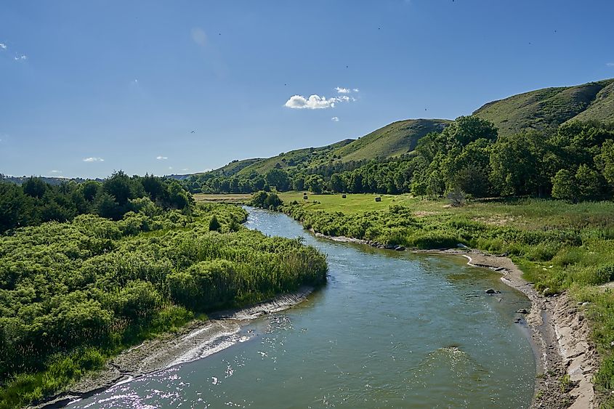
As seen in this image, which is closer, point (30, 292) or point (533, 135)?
point (30, 292)

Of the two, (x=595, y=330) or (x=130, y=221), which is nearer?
(x=595, y=330)

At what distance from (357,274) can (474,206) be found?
35.4 metres

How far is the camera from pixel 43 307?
21.6 m

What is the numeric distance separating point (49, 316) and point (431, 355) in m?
19.1

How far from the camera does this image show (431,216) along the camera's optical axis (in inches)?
2402

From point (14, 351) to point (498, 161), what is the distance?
227 feet

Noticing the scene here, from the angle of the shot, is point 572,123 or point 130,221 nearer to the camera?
point 130,221

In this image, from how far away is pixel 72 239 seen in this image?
37812 mm

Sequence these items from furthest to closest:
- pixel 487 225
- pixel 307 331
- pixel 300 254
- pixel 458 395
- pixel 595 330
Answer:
pixel 487 225 > pixel 300 254 > pixel 307 331 > pixel 595 330 > pixel 458 395

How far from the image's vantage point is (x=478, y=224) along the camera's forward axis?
51031mm

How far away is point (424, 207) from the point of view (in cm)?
7131

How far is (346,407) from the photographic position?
16875mm

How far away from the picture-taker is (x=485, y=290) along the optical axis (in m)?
31.5

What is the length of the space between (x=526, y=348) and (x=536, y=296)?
913 cm

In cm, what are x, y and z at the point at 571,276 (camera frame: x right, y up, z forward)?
(1891, -514, 2983)

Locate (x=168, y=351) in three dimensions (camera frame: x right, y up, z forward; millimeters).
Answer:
(-7299, -7758, 21938)

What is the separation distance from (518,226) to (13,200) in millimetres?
57331

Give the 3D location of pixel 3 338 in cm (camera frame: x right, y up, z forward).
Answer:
(-1351, -599, 1859)

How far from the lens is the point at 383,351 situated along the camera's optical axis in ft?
70.8

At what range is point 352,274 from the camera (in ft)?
125

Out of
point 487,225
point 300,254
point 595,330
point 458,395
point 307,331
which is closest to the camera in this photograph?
point 458,395

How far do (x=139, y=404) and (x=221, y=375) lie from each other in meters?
3.77
